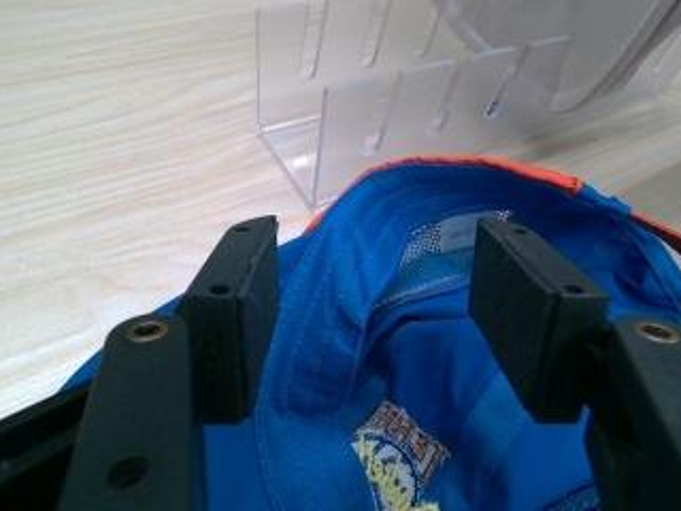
Input: Depth estimate for the spot at (1, 460), please.
Output: 6.1 cm.
Input: Which of these is closer to the viewer: the spot at (420, 390) or the spot at (156, 333)?
Output: The spot at (156, 333).
Input: Check whether the distance from the camera to the spot at (115, 239) exceeds 30 cm.
Output: No.
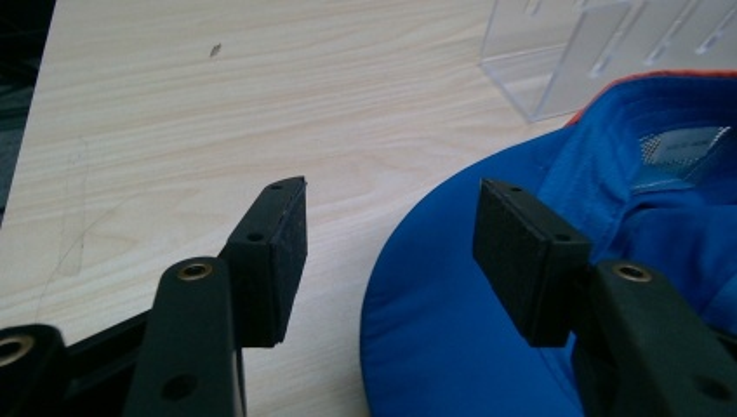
Input: Depth estimate for the spot at (146, 209), please.
Output: 18.5 cm.
Input: Which of these is closer to the viewer: the spot at (112, 186) or the spot at (195, 80)?
Output: The spot at (112, 186).
Input: Check whether the distance from the camera to the spot at (663, 141) exceeds 40 cm.
Output: No.
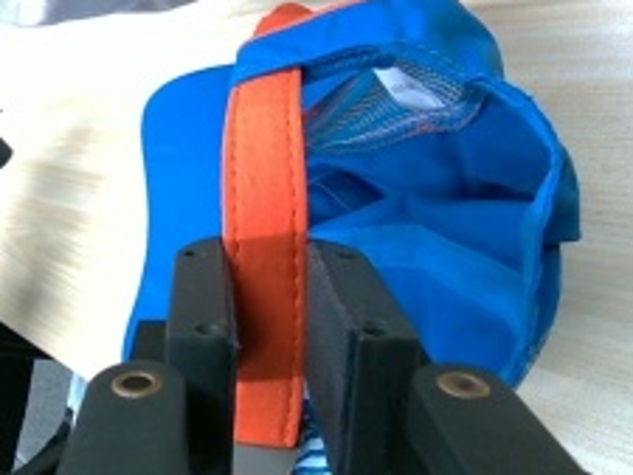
Input: Depth estimate for the spot at (66, 358), please.
Output: 39.8 cm.
Input: Which of these is closer to the viewer: the spot at (572, 344) or the spot at (288, 192)?
Output: The spot at (288, 192).
Input: Check whether the distance from the camera to the spot at (580, 425) exceeds 35 cm.
Output: No.
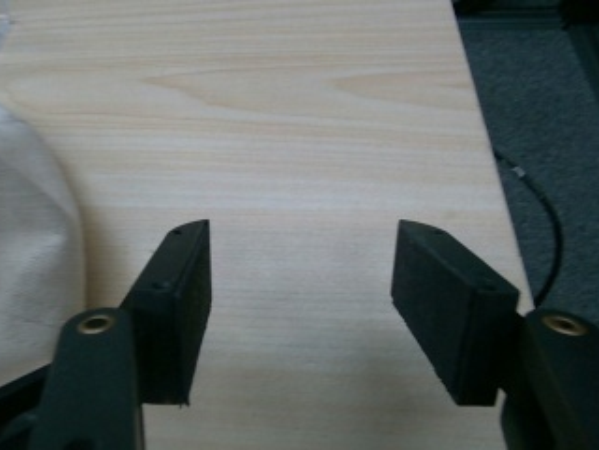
Input: Depth estimate for the spot at (566, 156), please.
Output: 82.3 cm.
Input: Which of these is closer to the viewer: the spot at (285, 53) or the spot at (502, 263)?
Output: The spot at (502, 263).
Input: Check whether the distance from the camera to the spot at (186, 126) exceeds 9 cm.
Output: Yes.
